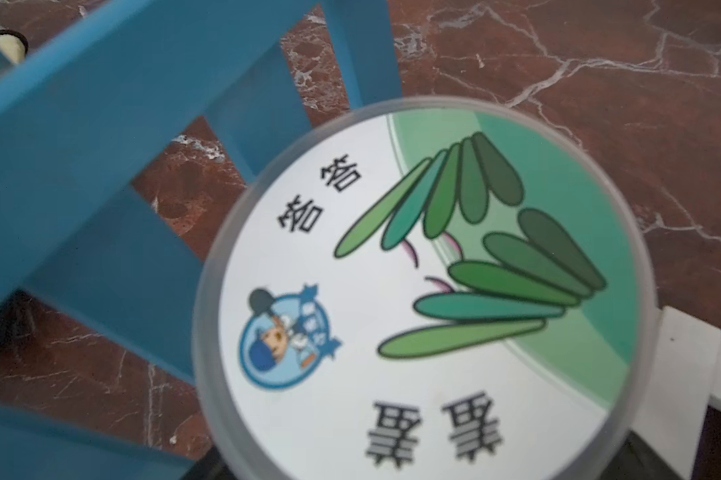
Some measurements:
(1) pointing at the seed container @ (x=423, y=326): required horizontal and vertical move
Measure in centimetres. Just the number. Count right and down as positive.
Solution: [-0.1, -3.5]
(2) From the camera, how far is the seed container @ (x=423, y=326)? Measure in centimetres. Just the number.
Solution: 7.5
